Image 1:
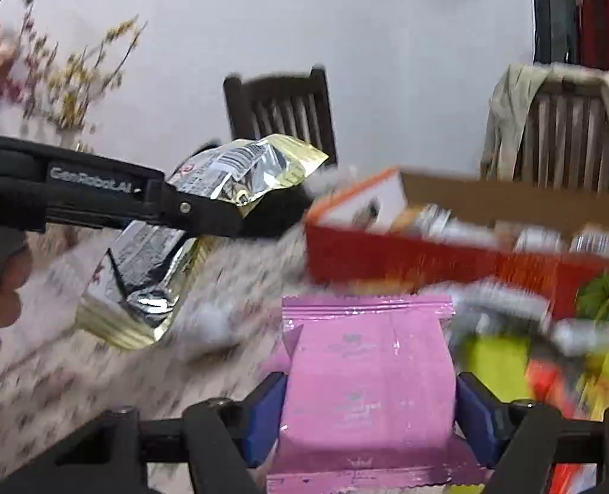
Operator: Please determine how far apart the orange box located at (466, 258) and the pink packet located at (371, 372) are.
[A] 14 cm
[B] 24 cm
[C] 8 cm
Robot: [B] 24 cm
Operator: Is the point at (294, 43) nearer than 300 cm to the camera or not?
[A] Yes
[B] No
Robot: [A] Yes
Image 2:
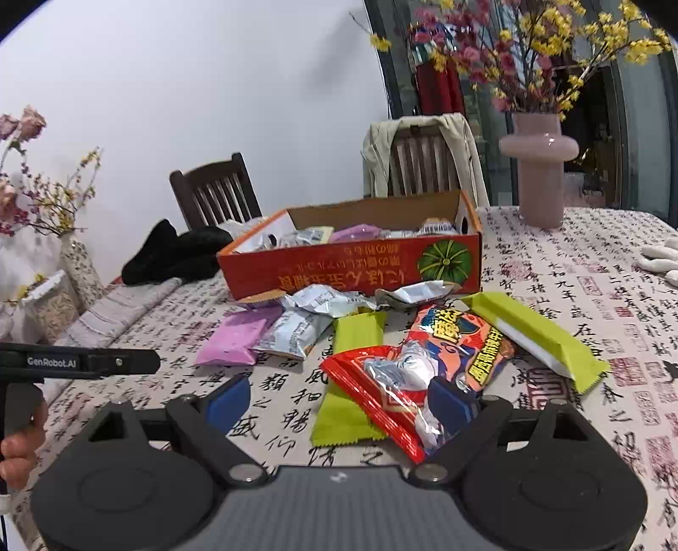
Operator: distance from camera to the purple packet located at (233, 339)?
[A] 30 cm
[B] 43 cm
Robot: [A] 30 cm
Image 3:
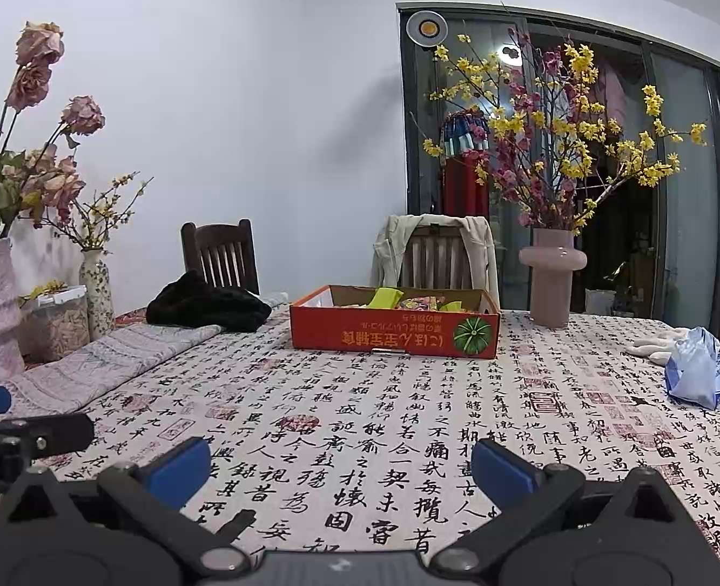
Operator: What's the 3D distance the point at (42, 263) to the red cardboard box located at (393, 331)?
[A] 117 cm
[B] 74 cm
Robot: [B] 74 cm
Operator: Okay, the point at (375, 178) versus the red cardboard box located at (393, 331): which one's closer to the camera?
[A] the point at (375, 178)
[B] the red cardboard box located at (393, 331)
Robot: [B] the red cardboard box located at (393, 331)
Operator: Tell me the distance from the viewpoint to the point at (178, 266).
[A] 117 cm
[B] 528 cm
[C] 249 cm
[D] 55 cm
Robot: [A] 117 cm
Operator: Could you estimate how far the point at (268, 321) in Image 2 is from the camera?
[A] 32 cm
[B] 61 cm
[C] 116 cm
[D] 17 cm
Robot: [A] 32 cm
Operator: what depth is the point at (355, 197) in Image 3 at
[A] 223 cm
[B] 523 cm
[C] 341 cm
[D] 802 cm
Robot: [A] 223 cm
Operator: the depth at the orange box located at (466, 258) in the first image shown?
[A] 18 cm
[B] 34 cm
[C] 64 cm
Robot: [B] 34 cm
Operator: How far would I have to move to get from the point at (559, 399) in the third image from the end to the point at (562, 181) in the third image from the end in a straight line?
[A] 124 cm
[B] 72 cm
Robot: [A] 124 cm
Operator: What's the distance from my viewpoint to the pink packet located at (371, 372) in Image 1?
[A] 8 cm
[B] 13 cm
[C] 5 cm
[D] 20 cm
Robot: [B] 13 cm
